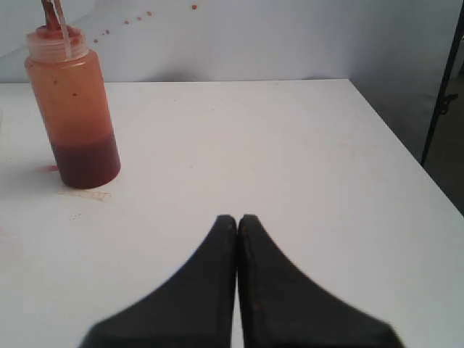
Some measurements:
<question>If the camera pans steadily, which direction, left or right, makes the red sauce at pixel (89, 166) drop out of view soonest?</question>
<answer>Right.</answer>
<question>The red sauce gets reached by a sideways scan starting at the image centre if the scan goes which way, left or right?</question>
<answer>Left.</answer>
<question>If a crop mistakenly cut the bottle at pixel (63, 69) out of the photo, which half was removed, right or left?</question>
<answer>Left.</answer>
